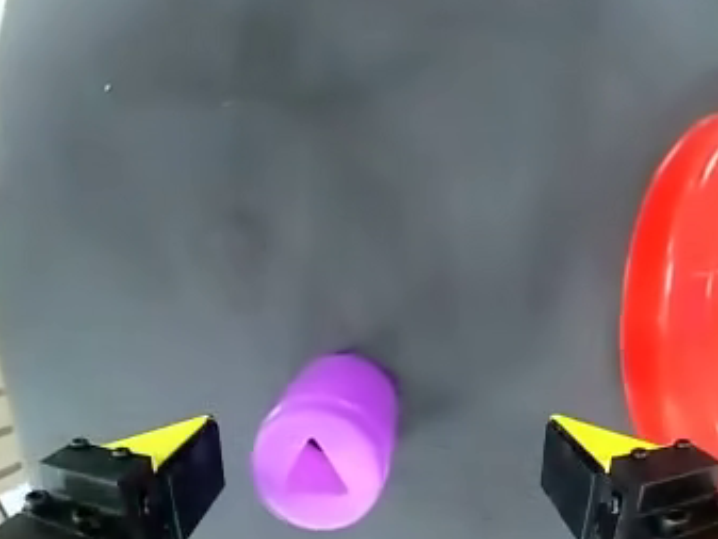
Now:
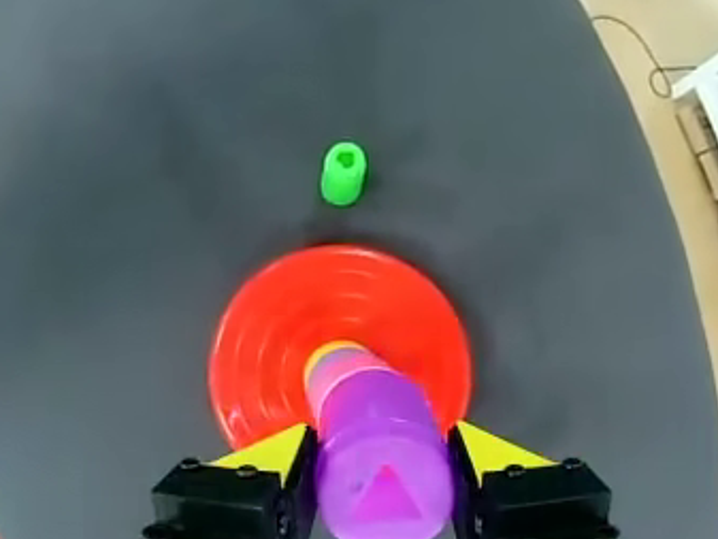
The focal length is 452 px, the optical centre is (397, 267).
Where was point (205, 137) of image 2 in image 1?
out of view
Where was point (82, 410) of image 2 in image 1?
[296, 363]
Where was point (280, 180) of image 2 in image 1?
out of view
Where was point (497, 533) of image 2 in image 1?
on the gripper
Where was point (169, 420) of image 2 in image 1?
[519, 388]
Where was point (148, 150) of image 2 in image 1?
out of view
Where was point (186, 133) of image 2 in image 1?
out of view
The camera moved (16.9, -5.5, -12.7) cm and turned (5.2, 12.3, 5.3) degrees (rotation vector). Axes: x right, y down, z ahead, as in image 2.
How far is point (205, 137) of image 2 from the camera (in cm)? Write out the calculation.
Same point in image 1: out of view, so can't triangulate
Depth ≈ 29.7 cm
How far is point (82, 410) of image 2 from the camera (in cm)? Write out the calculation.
Same point in image 1: (296, 363)
Lens distortion: too large to triangulate
Depth ≈ 25.4 cm
